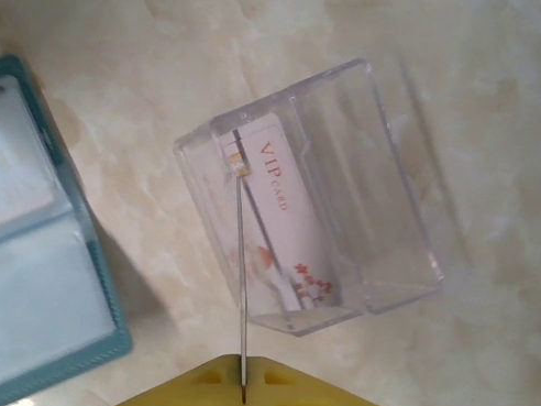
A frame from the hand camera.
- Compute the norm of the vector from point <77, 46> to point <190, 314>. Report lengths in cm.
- That's roughly 14.9 centimetres.
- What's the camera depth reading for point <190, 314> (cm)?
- The depth is 22.8 centimetres.
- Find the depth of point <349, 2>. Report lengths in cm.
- 23.8 centimetres from the camera.
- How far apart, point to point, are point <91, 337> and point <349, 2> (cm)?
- ~21.6 centimetres
